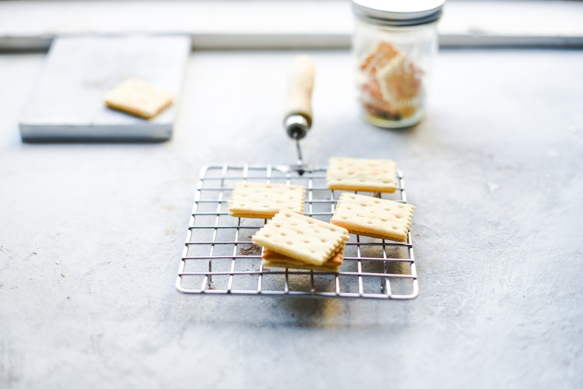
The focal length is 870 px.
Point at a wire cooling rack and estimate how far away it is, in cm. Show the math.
Location: (241, 257)
Opposite edges: (188, 227), (414, 266)
Size in the image = sqrt((414 - 188)^2 + (266 - 227)^2) = 229 px
Physical size ≈ 16.7 cm
Distance = focal length * physical size / size in the image = 870 * 16.7 / 229 = 63.4 cm
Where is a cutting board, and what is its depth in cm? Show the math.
Location: (94, 78)
Opposite edges: (20, 118), (187, 60)
Size in the image = sqrt((187 - 20)^2 + (118 - 60)^2) = 177 px
Physical size ≈ 16.5 cm
Distance = focal length * physical size / size in the image = 870 * 16.5 / 177 = 81.1 cm
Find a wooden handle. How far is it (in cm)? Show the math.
Location: (301, 88)
Opposite edges: (303, 55), (308, 127)
Size in the image = sqrt((308 - 303)^2 + (127 - 55)^2) = 72 px
Physical size ≈ 5.9 cm
Distance = focal length * physical size / size in the image = 870 * 5.9 / 72 = 71.3 cm
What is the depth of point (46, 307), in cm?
60.7
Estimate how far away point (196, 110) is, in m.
0.814
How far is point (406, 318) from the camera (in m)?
0.596
